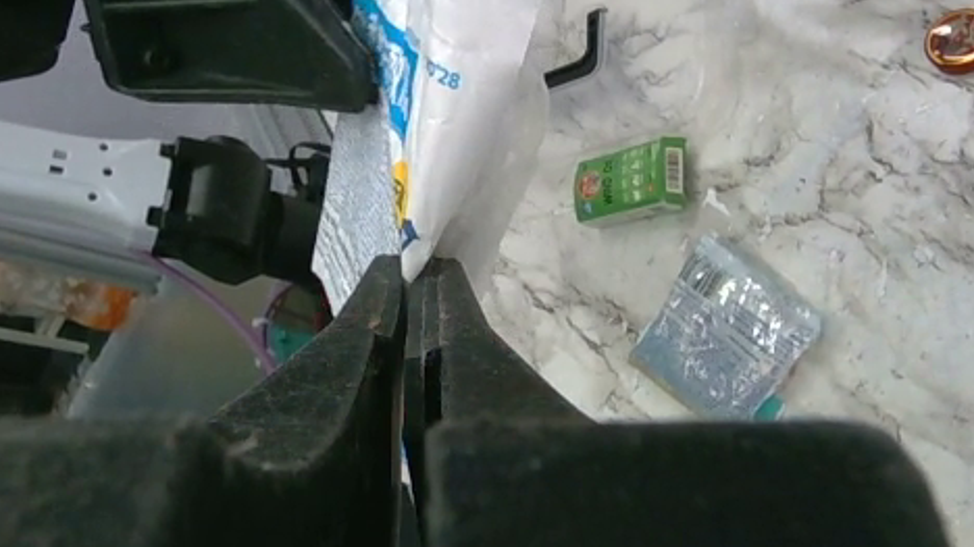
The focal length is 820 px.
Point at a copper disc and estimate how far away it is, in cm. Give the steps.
Pixel: (962, 38)
Edges: (963, 9), (963, 73)
Span in pixels = 73 - 9 = 64 px
Actual span ≈ 2.6 cm
Depth = focal length · actual span / span in pixels = 820 · 2.6 / 64 = 33.3 cm
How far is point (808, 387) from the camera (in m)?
0.330
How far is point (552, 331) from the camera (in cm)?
44.5
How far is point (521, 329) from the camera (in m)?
0.462
